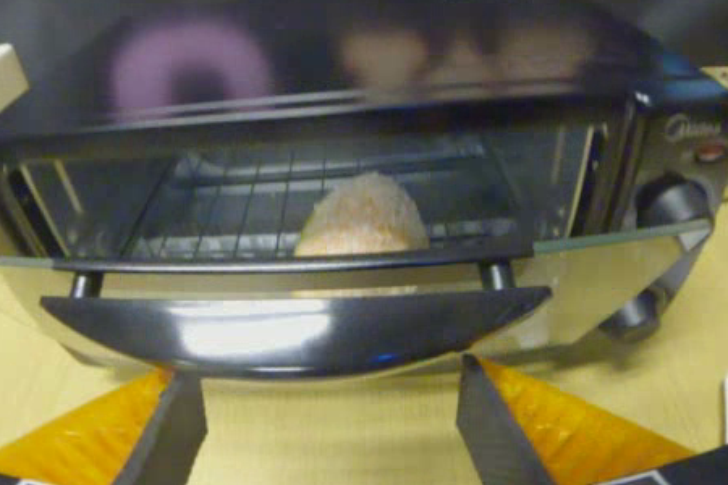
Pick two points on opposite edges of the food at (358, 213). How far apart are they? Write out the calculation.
Real span ≈ 4.7 cm
Edge pixels: (307, 217), (417, 210)
Span in the image = √((417 − 307)² + (217 − 210)²) = 110 px
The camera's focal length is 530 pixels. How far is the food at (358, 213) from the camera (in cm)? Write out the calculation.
Depth = focal length × real span ÷ span in the image = 530 × 4.7 ÷ 110 = 22.6 cm
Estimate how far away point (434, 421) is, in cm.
24.7
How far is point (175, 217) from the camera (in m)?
0.33
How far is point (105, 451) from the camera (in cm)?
8.8
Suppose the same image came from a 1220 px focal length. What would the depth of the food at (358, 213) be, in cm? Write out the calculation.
Depth = focal length × real span ÷ span in the image = 1220 × 4.7 ÷ 110 = 52.1 cm
